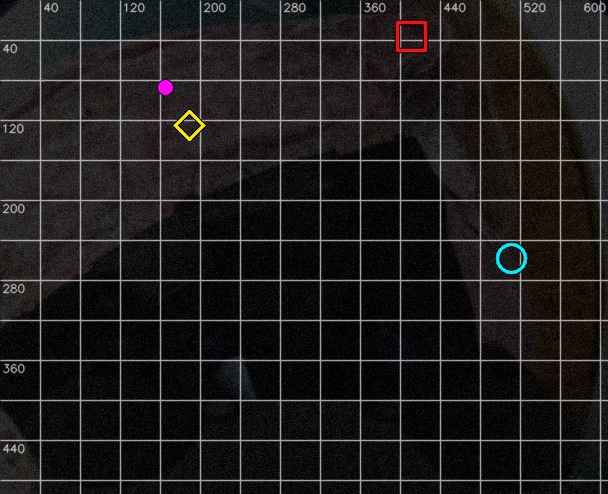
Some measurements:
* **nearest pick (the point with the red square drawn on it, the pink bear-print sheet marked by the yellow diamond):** The pink bear-print sheet marked by the yellow diamond.
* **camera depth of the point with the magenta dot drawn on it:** 16.1 centimetres.
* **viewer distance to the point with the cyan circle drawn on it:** 37.7 centimetres.
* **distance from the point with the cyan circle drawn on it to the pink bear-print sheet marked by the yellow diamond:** 47.5 centimetres.
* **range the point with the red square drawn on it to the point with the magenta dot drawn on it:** 27.3 centimetres.
